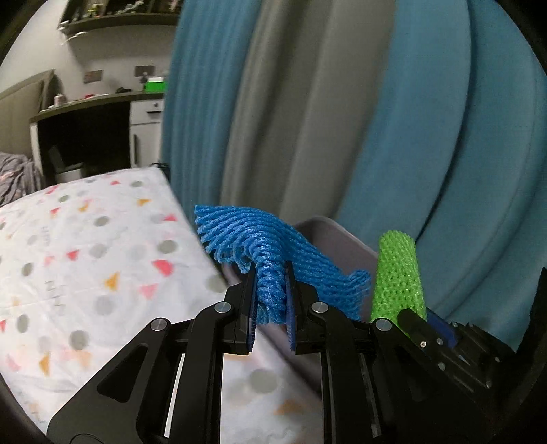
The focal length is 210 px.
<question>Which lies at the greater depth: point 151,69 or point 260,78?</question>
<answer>It's point 151,69.</answer>
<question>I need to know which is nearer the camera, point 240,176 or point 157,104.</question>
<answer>It looks like point 240,176 is nearer.</answer>
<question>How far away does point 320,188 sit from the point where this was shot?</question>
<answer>36.5 centimeters.</answer>
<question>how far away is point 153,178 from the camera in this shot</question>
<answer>Roughly 41.2 centimeters from the viewpoint.</answer>
